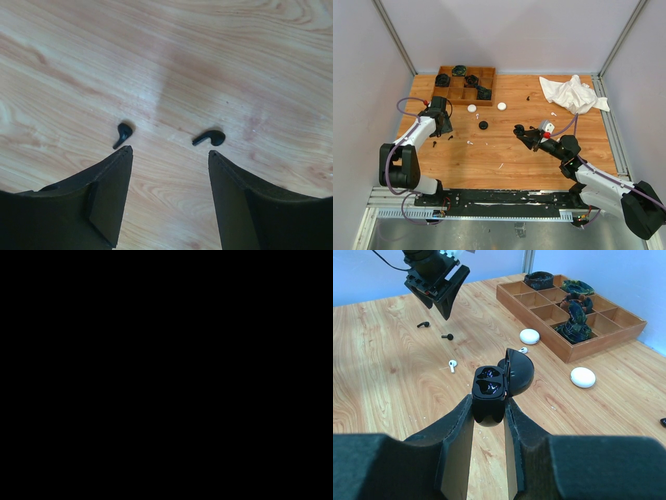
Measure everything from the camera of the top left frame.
Of the two, the spot at (31, 172) and the spot at (182, 81), which one is farther back?
A: the spot at (182, 81)
B: the spot at (31, 172)
Answer: B
From the camera, how far is the spot at (206, 88)?
A: 42 mm
B: 184 mm
C: 88 mm
Answer: B
Which of the spot at (271, 30) and the spot at (11, 137) is the camera farther from?
A: the spot at (271, 30)
B: the spot at (11, 137)
Answer: B
